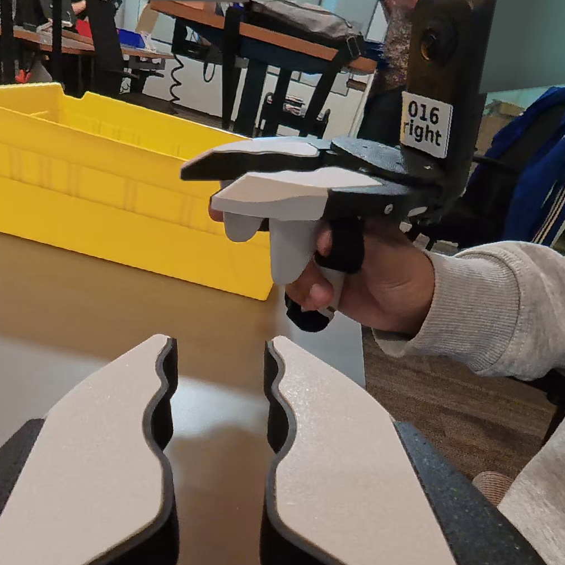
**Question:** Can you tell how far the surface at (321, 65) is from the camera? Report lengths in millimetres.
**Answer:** 1681

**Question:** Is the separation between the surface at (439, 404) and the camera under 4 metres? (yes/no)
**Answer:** Yes.

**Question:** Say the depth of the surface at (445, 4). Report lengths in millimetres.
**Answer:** 267

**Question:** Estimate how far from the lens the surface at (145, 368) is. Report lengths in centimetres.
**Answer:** 10.4

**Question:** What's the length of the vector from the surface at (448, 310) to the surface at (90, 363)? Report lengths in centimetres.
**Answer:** 23.2

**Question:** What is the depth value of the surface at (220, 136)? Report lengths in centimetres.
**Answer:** 54.5

